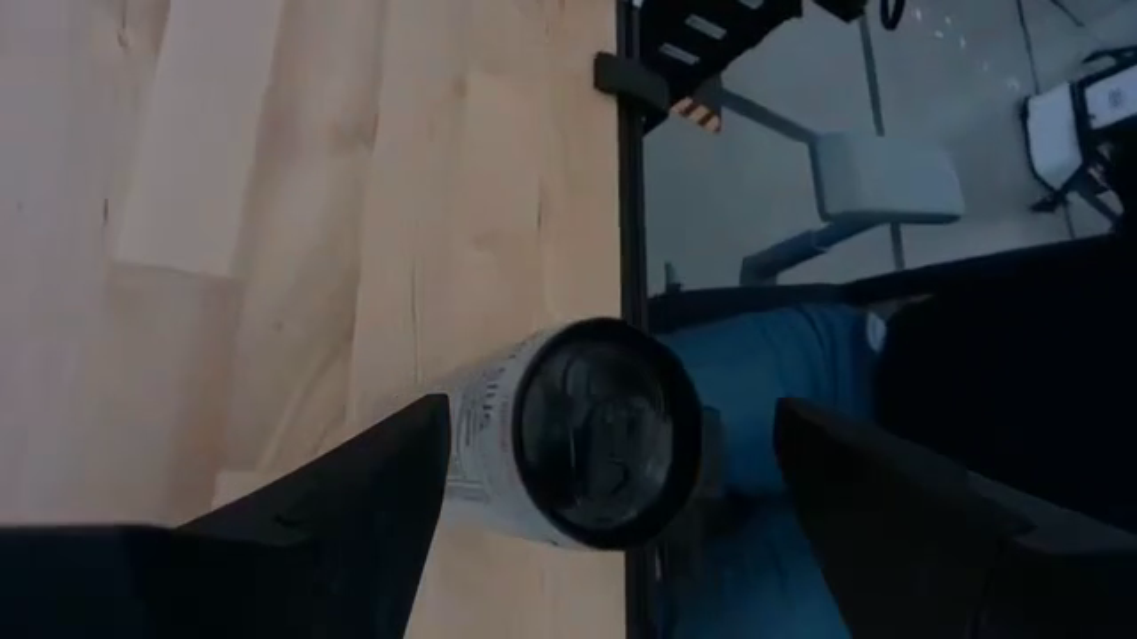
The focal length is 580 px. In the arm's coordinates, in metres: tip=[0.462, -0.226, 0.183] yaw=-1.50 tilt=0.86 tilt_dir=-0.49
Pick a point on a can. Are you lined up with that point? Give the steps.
Can: pixel (572, 435)
Spot straight below the gripper: (549, 444)
Error right in the picture ≈ 0.006 m
Error up in the picture ≈ 0.003 m
Picture right, in the arm's axes = (cos(yaw), sin(yaw)) = (cos(-1.50), sin(-1.50)) = (0.071, -0.997)
Picture up, in the arm's axes = (-sin(yaw), cos(yaw)) = (0.997, 0.071)
Move = error right × picture right + error up × picture up = 0.006 × (0.071, -0.997) + 0.003 × (0.997, 0.071) = (0.003, -0.006) m
Goal = tip + move = (0.462, -0.226) + (0.003, -0.006) = (0.465, -0.232) m
Distance to move = √(0.003² + (-0.006)²) = 0.007 m
Lined up (within 0.02 m)? 0.007 < 0.02, so yes
